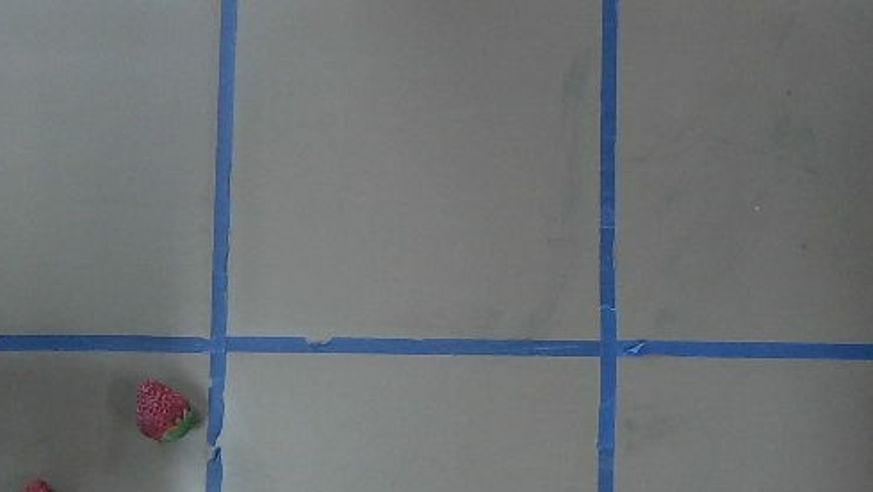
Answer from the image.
Input: Is the small red strawberry at <164, 418>'s width under 0.6 inches? Return a boolean.
Output: false
Input: Quick one: depth of the small red strawberry at <164, 418> (inches)? Use a full sentence.
Output: The depth of the small red strawberry at <164, 418> is 19.2 inches.
